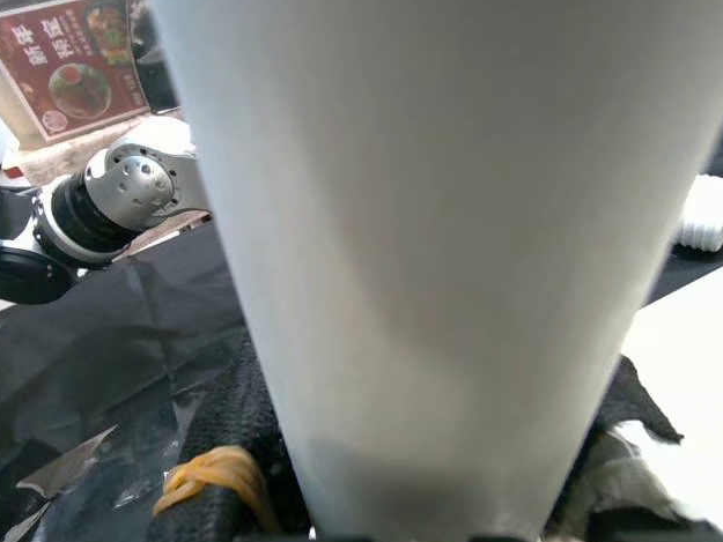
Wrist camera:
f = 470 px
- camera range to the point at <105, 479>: 27.1 centimeters.
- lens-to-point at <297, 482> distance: 6.8 centimeters.
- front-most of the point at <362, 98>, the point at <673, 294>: The point at <362, 98>.
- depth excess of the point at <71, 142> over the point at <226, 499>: 69.1 centimeters.
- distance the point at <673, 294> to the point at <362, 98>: 32.5 centimeters.
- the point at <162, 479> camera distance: 26.1 centimeters.
